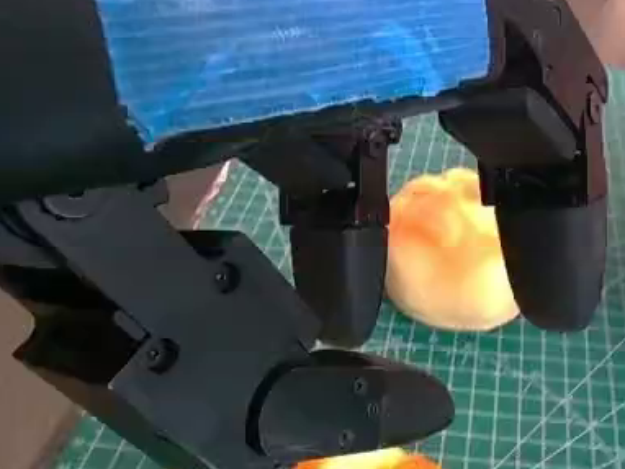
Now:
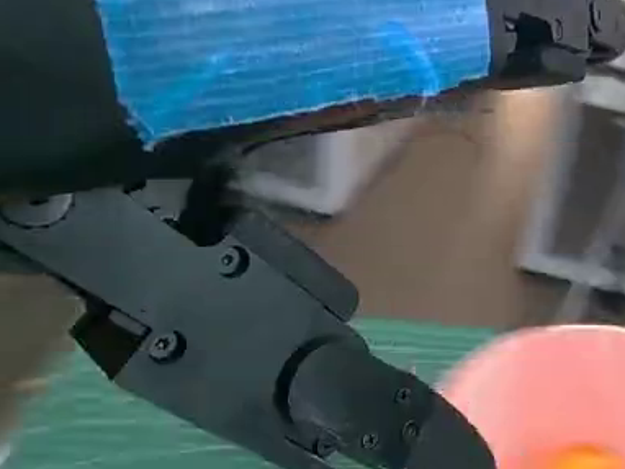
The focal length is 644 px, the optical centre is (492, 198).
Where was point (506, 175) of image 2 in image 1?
out of view
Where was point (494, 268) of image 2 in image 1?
hidden
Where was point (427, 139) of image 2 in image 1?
out of view
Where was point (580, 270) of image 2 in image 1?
out of view
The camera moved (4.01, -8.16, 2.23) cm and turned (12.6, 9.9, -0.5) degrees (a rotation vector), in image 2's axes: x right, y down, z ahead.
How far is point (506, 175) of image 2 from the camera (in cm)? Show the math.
Match in image 1: out of view, so can't triangulate
Depth ≈ 230.0 cm
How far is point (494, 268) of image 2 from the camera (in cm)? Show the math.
Match in image 1: hidden, so can't triangulate
Depth ≈ 175.1 cm
